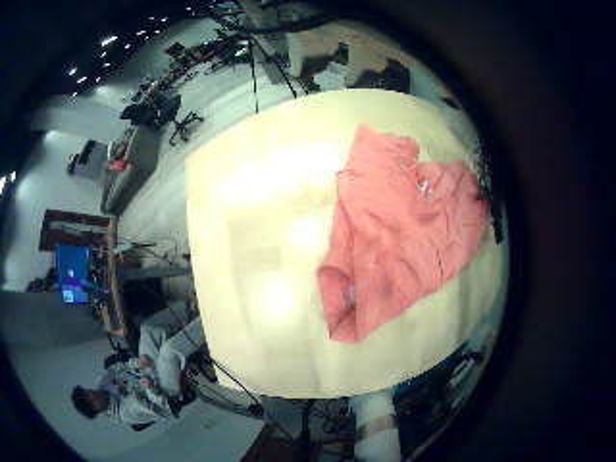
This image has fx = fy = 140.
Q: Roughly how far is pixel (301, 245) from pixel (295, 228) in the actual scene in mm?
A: ~36mm
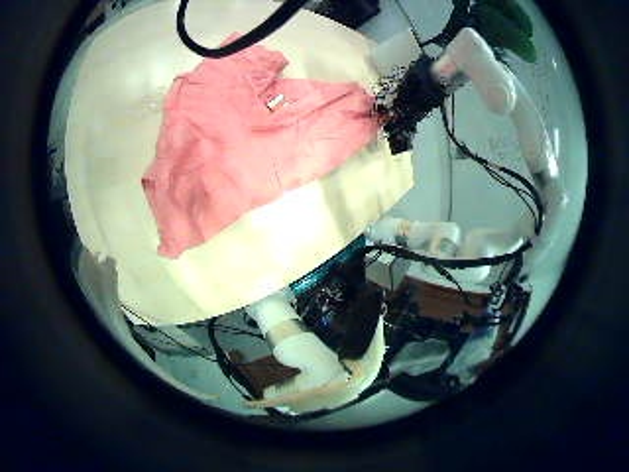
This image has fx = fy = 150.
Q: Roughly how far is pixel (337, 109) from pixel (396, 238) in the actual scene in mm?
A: ~448mm
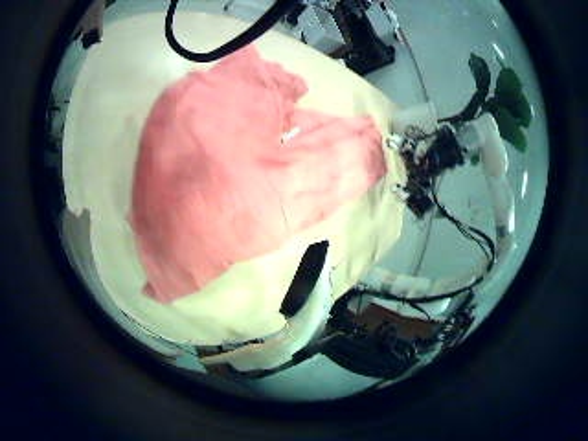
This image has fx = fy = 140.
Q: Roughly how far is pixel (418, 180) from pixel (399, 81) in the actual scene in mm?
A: ~1191mm
